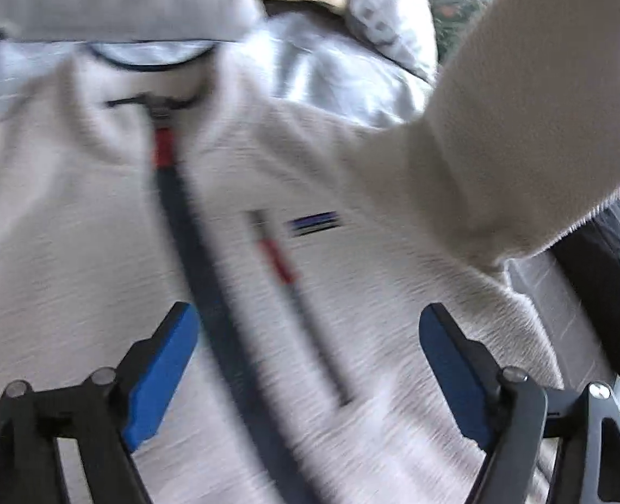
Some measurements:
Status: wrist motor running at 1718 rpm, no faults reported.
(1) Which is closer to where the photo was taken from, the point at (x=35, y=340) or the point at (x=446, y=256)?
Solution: point at (x=35, y=340)
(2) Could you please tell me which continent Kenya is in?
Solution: Africa
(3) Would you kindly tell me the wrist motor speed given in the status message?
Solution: 1718 rpm
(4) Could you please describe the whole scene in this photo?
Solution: A cream fleece jacket with a dark front zip and a zipped chest pocket is spread out and fills most of the view. Behind it are shiny grey fabric and what look like cushions. Two dark gripper fingers with blue pads reach in from the lower left and lower right.
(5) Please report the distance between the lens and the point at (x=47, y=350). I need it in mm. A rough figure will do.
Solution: 130
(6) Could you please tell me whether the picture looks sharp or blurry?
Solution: Rather blurry
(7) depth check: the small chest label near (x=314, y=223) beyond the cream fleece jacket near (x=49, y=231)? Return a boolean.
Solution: True
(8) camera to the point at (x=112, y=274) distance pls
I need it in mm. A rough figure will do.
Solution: 164
